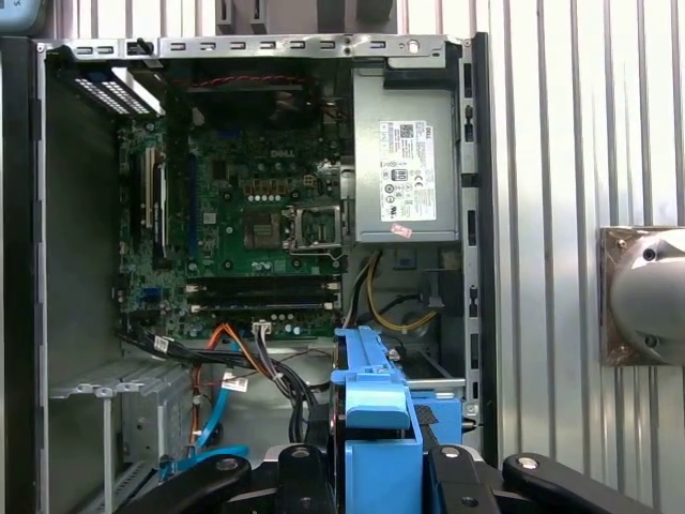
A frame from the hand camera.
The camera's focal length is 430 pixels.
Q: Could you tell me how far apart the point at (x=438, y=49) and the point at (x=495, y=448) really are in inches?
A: 11.8 in
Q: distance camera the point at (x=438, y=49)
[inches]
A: 12.4 in
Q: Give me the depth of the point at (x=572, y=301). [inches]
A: 19.2 in
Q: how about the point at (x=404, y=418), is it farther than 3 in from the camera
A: yes
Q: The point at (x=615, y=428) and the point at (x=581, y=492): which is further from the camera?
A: the point at (x=615, y=428)
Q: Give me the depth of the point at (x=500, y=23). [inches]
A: 19.4 in
